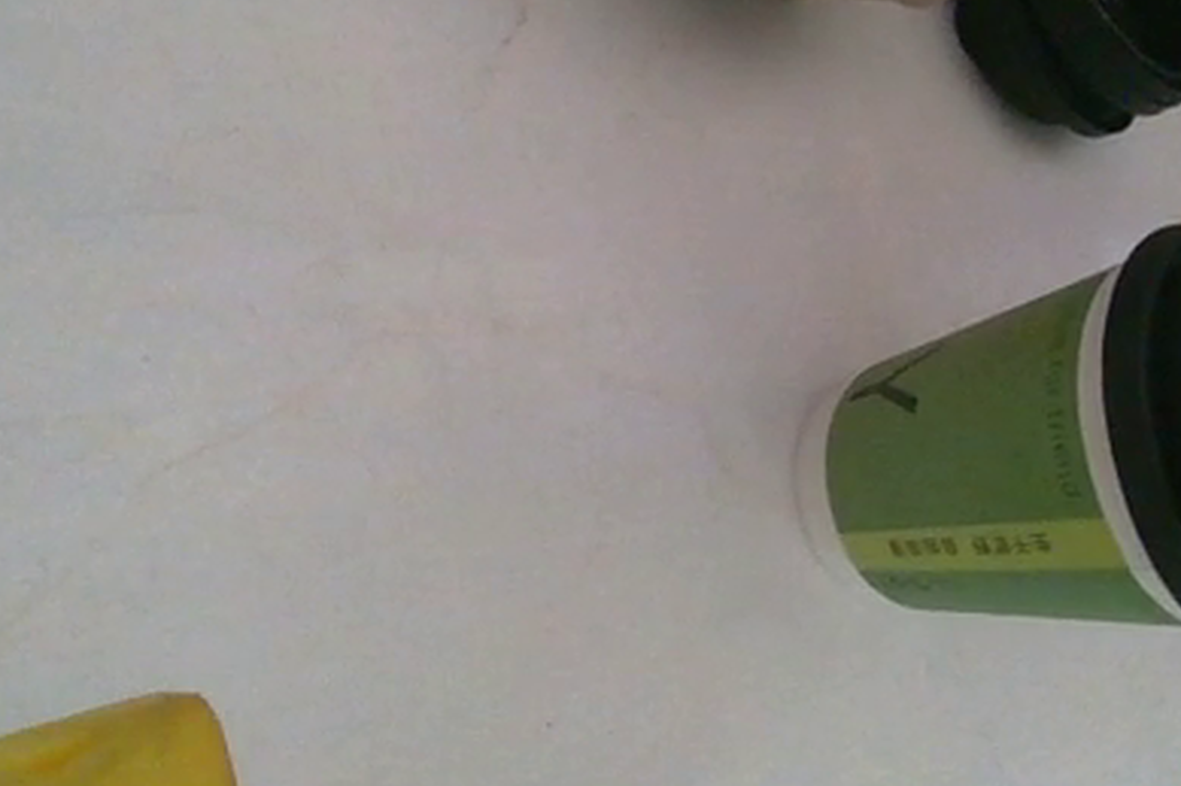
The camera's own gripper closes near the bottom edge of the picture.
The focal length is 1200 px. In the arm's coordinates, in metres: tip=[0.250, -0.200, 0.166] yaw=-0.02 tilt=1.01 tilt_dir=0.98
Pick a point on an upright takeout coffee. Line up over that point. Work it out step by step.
Upright takeout coffee: at (982, 477)
Spot straight below the gripper: (155, 749)
Error right in the image ≈ 0.143 m
Error up in the image ≈ 0.054 m
Image right, in the arm's axes = (cos(yaw), sin(yaw)) = (cos(-0.02), sin(-0.02)) = (1.000, -0.020)
Image up, in the arm's axes = (-sin(yaw), cos(yaw)) = (0.020, 1.000)
Move = error right * image right + error up * image up = 0.143 * (1.000, -0.020) + 0.054 * (0.020, 1.000) = (0.144, 0.051) m
Goal = tip + move = (0.250, -0.200) + (0.144, 0.051) = (0.394, -0.149) m
Distance to move = sqrt(0.144^2 + 0.051^2) = 0.153 m
Lined up to begin with (within 0.02 m)? 0.153 >= 0.02, so no
